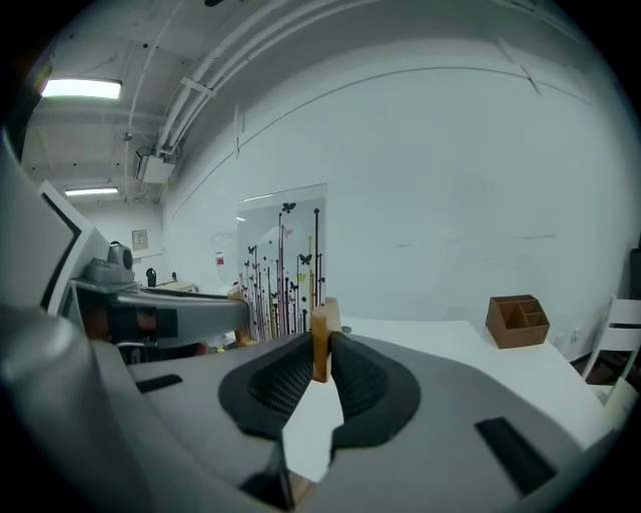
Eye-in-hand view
Question: hey which is further back, the panel located at (285,265) or pixel (450,259)
Answer: pixel (450,259)

Question: Figure out whether pixel (451,252) or pixel (240,127) is nearer the camera.
Answer: pixel (451,252)

Question: Quick one: depth of pixel (436,143)?
Answer: 0.545 meters

